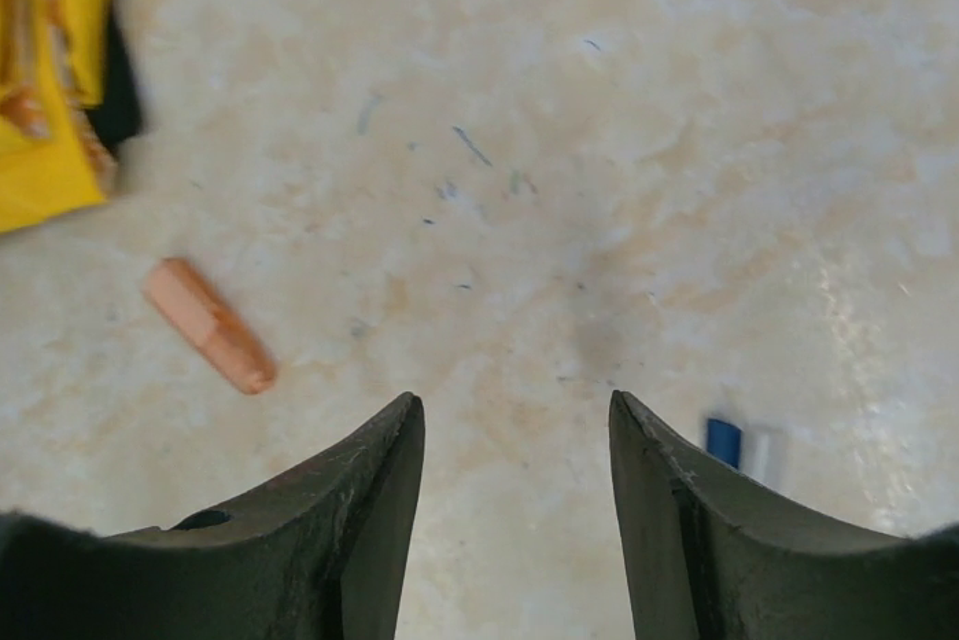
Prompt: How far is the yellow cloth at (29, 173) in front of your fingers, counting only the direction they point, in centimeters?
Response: 16.9

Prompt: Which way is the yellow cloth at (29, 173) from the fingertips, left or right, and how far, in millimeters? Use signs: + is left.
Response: 251

